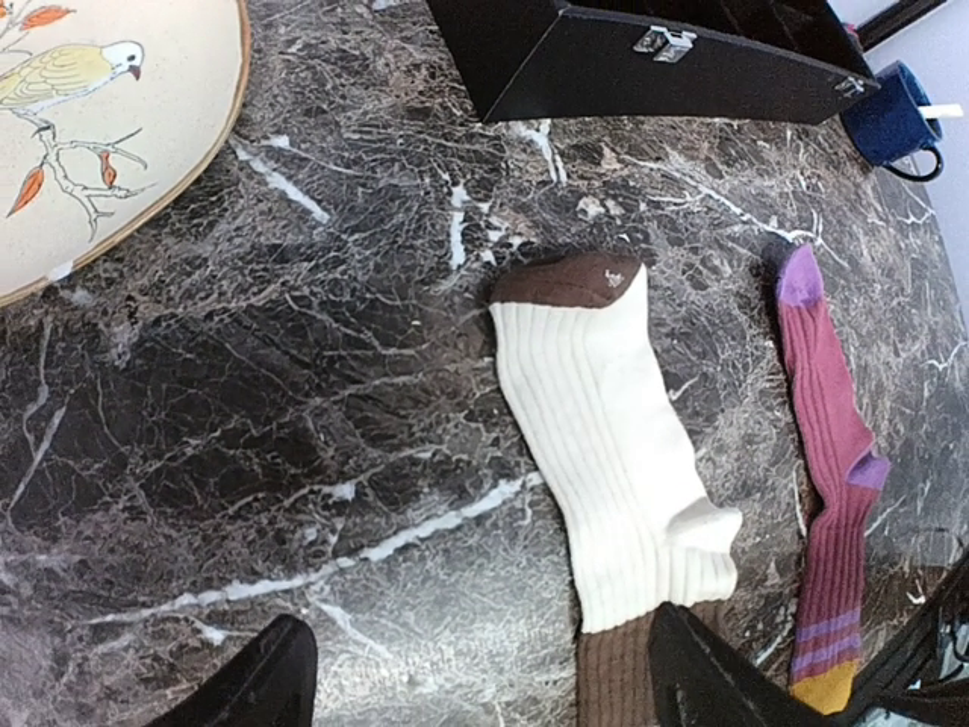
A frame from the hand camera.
To end up at the pink sock at <850, 473>, should the bird-painted plate at <123, 90> be nudged left or right?
Answer: Right.
The pink sock at <850, 473> doesn't move, so does the bird-painted plate at <123, 90> have to travel farther from the camera or closer to the camera to get to it?
Answer: Farther.
To reach the pink sock at <850, 473> in this image, which way should the bird-painted plate at <123, 90> go vertically?
Answer: Down.
